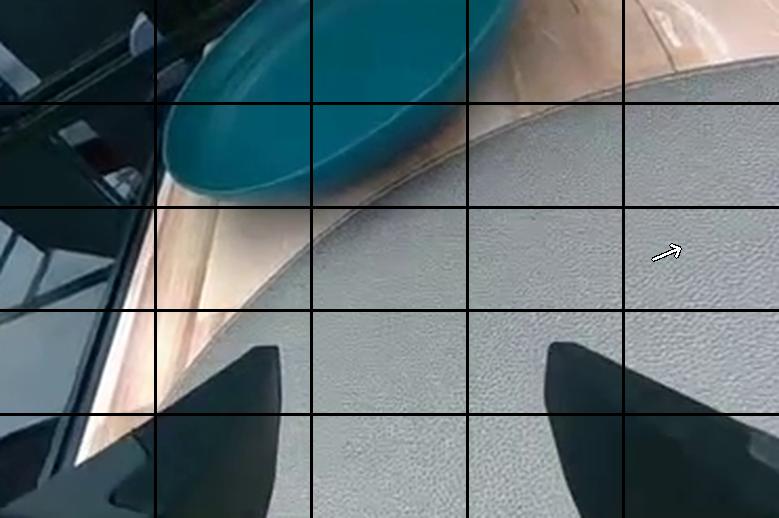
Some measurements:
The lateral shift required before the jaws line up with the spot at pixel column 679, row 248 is 0.084 meters right.
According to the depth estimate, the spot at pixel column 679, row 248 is 0.192 meters from the camera.
